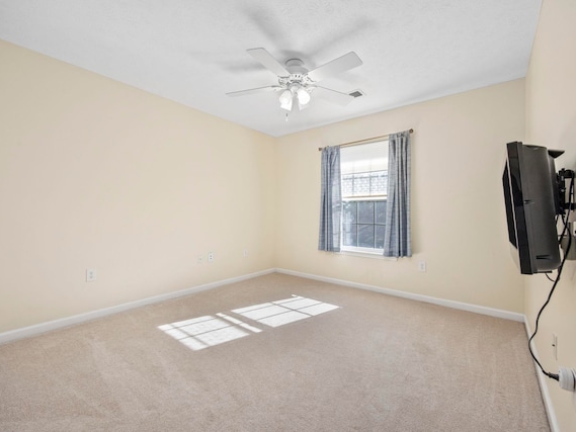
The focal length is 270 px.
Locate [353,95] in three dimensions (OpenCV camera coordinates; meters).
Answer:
(0.81, -1.49, 3.33)

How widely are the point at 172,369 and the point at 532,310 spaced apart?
2960 mm

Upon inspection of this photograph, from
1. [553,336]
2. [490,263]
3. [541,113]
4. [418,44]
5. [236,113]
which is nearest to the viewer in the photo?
[553,336]

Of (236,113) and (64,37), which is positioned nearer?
(64,37)

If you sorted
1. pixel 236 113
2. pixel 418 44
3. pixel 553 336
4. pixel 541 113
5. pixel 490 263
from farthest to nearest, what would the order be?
pixel 236 113 > pixel 490 263 > pixel 418 44 > pixel 541 113 > pixel 553 336

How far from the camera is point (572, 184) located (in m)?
1.14

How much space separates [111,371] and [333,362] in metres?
1.64

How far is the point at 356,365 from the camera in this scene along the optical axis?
2049 millimetres

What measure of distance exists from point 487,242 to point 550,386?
70.2 inches

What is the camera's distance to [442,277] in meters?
3.36

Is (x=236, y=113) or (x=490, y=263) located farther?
(x=236, y=113)

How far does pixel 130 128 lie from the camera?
3103mm

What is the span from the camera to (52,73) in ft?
8.32

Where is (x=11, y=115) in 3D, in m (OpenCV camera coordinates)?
(-2.45, -0.89, 2.32)

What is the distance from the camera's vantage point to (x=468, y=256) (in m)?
3.19

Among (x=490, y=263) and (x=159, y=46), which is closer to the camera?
(x=159, y=46)

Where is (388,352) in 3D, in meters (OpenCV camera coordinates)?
(0.83, 1.13, 2.24)

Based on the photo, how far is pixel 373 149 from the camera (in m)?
3.96

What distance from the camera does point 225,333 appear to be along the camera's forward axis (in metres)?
2.57

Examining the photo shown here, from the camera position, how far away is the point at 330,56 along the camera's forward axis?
2508 mm

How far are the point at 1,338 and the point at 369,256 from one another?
4061 millimetres

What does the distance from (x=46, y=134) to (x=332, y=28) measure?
9.09 feet

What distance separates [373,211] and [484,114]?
1.73 metres
